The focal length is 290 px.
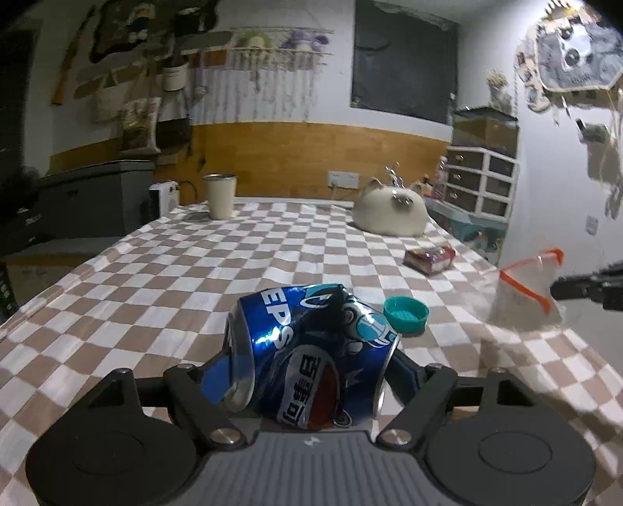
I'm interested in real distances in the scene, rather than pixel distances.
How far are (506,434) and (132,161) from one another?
1643 millimetres

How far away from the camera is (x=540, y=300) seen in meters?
0.18

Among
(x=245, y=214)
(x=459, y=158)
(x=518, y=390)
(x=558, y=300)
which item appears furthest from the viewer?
(x=459, y=158)

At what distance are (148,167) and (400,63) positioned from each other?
1.60 metres

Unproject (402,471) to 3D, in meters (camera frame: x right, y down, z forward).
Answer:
(0.019, 0.038, 0.048)

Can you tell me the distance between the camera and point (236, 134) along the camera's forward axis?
1423 mm

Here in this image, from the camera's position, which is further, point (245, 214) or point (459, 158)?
point (459, 158)

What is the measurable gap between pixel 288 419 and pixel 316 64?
5.596ft

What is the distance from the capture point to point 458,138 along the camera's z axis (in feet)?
3.77

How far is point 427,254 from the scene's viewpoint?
0.44 m

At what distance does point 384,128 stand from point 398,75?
0.38 metres

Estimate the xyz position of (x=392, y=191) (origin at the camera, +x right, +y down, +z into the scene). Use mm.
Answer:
(180, -205, 603)

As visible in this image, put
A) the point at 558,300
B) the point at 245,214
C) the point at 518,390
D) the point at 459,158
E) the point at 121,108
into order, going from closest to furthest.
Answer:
the point at 518,390
the point at 558,300
the point at 245,214
the point at 459,158
the point at 121,108

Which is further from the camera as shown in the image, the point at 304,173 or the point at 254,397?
the point at 304,173

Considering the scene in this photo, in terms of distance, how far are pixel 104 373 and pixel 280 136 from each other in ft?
5.02

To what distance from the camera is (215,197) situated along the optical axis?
0.65 metres

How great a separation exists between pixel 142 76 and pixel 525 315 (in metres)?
2.01

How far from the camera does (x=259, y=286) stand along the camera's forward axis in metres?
0.35

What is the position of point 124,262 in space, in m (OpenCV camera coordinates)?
(-0.305, -0.035, 0.406)

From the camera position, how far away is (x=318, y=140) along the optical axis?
4.784 feet

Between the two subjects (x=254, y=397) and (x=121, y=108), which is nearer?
(x=254, y=397)

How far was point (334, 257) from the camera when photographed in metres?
0.47

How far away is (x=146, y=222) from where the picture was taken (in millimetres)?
1398
